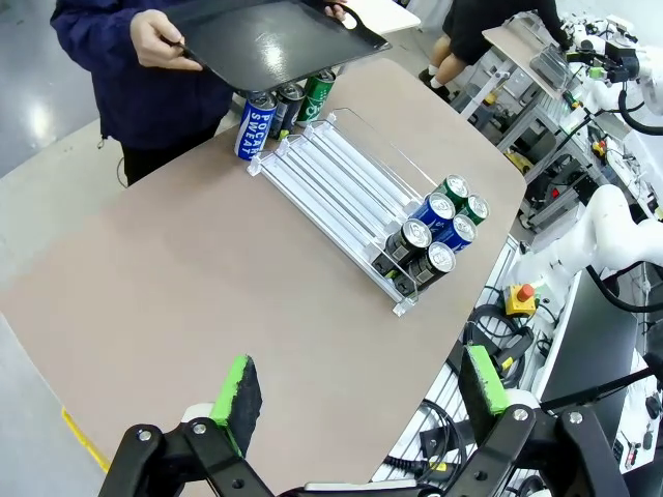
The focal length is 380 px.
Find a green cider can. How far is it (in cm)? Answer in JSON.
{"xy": [318, 85], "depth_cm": 66.6}
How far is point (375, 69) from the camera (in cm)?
99.7
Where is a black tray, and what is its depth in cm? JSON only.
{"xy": [261, 46], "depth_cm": 53.5}
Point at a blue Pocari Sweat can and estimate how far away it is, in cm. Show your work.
Position in the image: (436, 212)
Edges: (423, 203), (448, 224)
Apparent size = √((448 − 423)² + (224 − 203)²) = 33 px
Actual size ≈ 5.3 cm
Distance = focal length × actual size / apparent size = 380 × 5.3 / 33 = 61.0 cm
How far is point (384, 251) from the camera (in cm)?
61.8
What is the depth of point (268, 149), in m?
0.701
